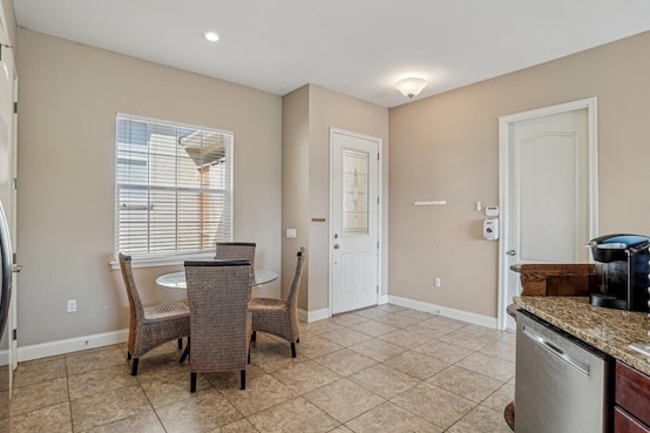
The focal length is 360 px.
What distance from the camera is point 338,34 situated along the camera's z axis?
321cm

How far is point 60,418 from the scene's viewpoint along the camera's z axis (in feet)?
7.23

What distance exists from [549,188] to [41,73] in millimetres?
4974

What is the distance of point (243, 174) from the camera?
440 centimetres

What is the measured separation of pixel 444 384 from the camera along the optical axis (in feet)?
9.00

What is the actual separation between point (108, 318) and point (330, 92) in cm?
357

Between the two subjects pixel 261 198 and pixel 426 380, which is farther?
pixel 261 198

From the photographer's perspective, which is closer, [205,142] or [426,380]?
[426,380]

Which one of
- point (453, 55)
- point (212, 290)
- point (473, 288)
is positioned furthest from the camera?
point (473, 288)

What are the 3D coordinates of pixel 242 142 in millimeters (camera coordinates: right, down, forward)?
(-1018, -908, 4394)

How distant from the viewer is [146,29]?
311 cm

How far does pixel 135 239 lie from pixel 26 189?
976 mm

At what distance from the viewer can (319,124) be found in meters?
4.45

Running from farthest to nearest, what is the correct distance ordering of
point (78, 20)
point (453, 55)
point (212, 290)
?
1. point (453, 55)
2. point (78, 20)
3. point (212, 290)

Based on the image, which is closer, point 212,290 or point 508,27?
point 212,290

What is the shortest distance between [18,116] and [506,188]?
4.81 meters

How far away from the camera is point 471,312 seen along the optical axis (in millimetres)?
4312

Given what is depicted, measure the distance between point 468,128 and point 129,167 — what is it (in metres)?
3.85

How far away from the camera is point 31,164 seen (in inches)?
122

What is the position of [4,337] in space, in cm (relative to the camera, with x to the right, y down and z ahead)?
(-137, 52, 150)

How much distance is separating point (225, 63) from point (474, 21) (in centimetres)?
242

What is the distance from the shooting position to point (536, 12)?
112 inches

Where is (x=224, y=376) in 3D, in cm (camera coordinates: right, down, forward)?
(-81, 128, 283)
